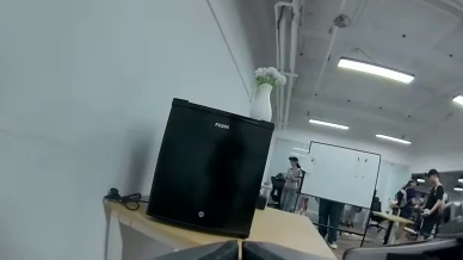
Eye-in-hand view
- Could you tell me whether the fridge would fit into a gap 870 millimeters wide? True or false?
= True
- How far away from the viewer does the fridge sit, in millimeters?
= 673
